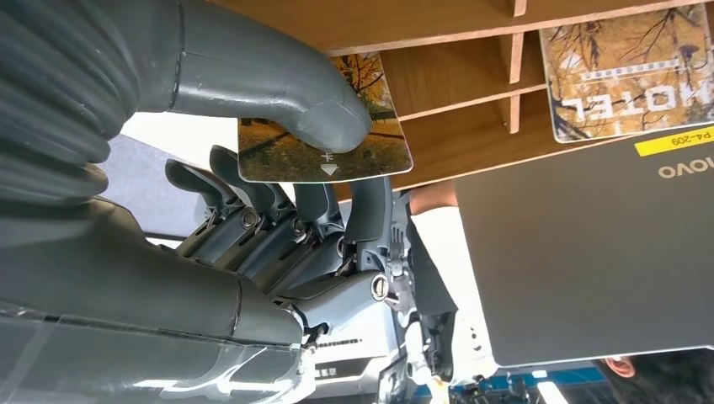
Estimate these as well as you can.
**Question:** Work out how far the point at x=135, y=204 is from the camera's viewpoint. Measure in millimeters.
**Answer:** 2550

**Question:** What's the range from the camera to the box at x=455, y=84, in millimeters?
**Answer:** 146

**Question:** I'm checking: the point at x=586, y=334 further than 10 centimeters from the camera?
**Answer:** Yes.

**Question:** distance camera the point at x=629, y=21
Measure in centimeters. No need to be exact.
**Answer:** 13

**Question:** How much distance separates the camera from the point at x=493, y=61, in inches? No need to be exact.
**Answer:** 6

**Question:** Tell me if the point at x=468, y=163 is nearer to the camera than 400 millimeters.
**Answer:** Yes.

